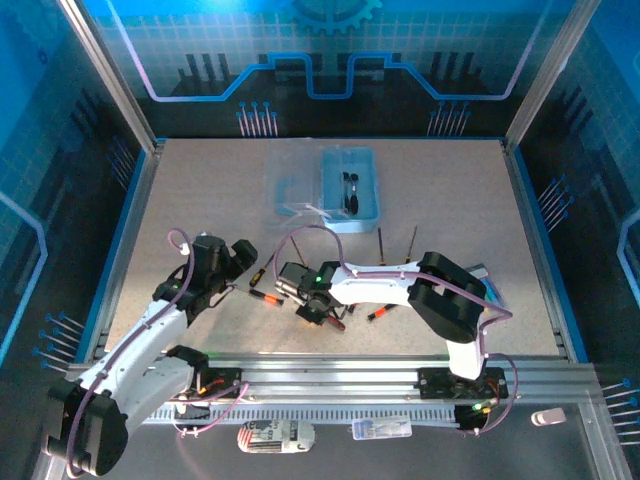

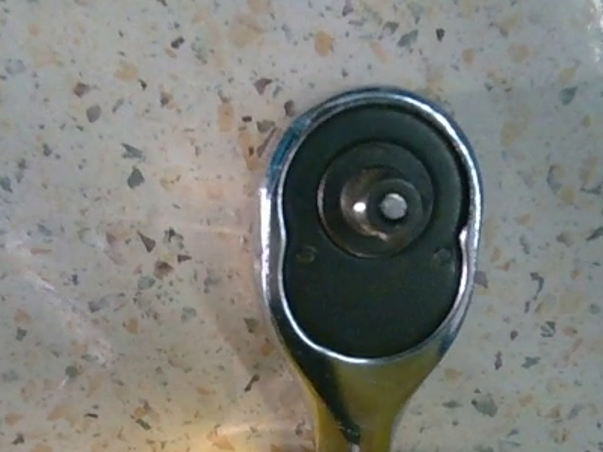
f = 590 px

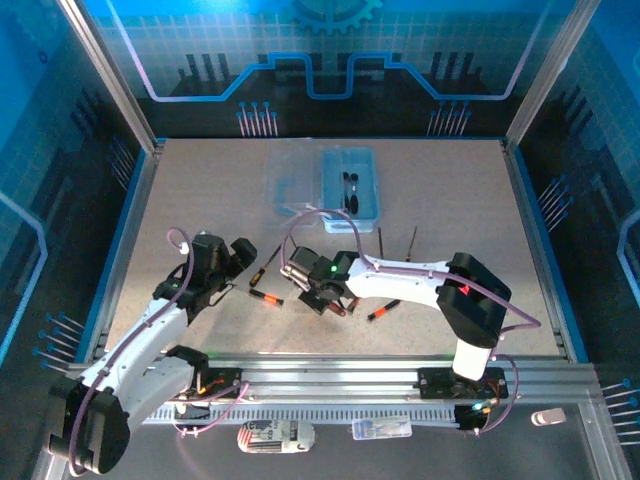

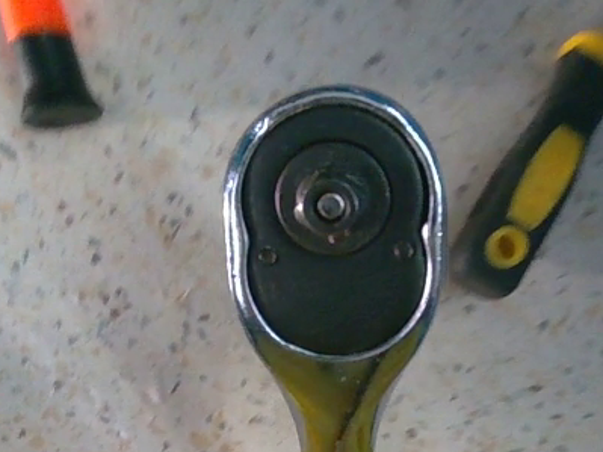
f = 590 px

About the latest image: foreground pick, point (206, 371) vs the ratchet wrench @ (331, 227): ratchet wrench @ (331, 227)
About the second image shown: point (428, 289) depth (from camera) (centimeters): 7.3
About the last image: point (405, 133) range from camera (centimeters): 7.4
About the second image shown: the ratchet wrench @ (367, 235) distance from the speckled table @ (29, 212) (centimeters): 4.6
